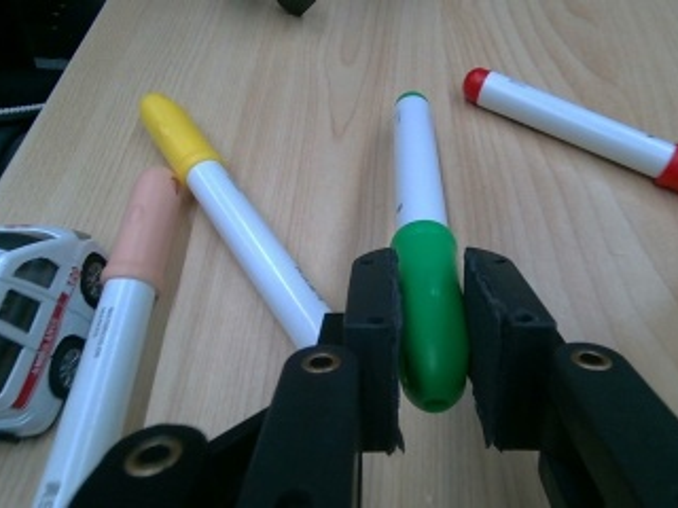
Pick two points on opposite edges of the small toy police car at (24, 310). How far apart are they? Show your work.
Real size ≈ 5.7 cm
Endpoints: (24, 227), (24, 434)
Apparent size = 434 - 227 = 207 px
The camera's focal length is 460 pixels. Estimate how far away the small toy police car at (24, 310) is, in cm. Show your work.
Depth = focal length · real size / apparent size = 460 · 5.7 / 207 = 12.7 cm
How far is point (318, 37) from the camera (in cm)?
22.8
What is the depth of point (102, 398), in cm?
12.0
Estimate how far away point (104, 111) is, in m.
0.192
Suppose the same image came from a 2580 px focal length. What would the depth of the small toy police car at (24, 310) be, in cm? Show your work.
Depth = focal length · real size / apparent size = 2580 · 5.7 / 207 = 71.0 cm
